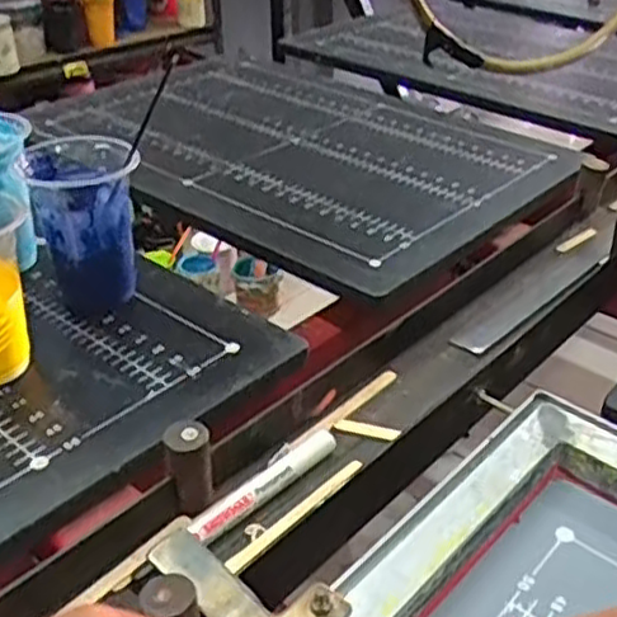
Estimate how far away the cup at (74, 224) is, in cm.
63.9
